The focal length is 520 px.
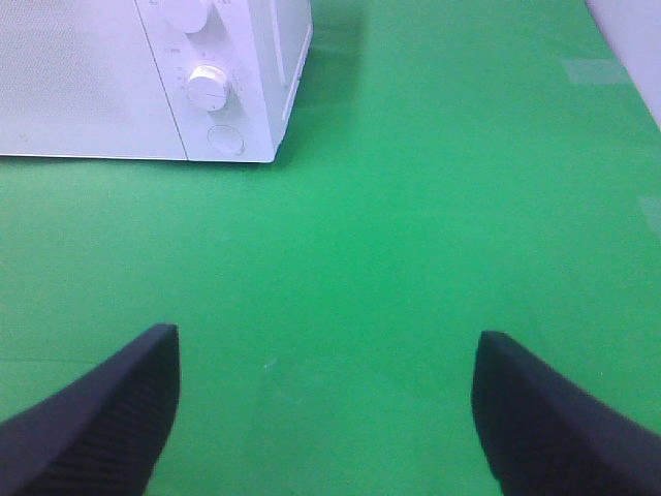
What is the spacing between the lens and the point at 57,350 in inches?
16.27

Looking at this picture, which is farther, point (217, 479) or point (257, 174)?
point (257, 174)

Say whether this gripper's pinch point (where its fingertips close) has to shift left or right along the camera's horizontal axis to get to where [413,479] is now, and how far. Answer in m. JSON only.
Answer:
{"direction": "right", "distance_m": 0.053}

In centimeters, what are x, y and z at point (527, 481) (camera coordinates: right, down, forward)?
(3.7, 4.7, 9.7)

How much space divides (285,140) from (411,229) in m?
0.189

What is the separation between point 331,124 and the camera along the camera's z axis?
0.593m

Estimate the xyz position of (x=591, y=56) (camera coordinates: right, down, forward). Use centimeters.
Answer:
(32.8, -21.8, 65.7)

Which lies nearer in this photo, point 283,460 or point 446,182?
point 283,460

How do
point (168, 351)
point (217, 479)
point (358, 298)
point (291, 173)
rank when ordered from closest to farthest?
point (168, 351), point (217, 479), point (358, 298), point (291, 173)

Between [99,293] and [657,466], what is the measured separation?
44.9 centimetres

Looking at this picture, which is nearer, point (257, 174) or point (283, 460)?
point (283, 460)

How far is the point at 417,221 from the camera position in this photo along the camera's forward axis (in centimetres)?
48.6

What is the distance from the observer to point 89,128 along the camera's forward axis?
0.518 meters

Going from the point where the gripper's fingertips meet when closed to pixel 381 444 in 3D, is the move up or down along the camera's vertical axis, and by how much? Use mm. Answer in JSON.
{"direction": "down", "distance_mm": 115}

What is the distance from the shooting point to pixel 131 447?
0.296 ft

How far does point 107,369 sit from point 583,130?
57.8 centimetres

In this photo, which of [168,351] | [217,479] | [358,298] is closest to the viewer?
[168,351]

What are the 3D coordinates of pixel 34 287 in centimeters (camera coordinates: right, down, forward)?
(-25.9, 5.1, 45.6)

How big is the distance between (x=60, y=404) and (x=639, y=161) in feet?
1.887

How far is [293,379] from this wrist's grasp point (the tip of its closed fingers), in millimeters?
280

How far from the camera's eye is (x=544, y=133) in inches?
22.16

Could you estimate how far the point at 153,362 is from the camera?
9.7cm

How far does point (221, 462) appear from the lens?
1.151 feet

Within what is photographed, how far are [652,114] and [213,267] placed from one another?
503 mm

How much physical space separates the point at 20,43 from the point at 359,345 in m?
0.389

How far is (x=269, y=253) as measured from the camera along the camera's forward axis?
469 mm

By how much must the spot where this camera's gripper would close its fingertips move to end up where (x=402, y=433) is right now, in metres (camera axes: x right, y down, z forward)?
(0.049, 0.109, 0.236)
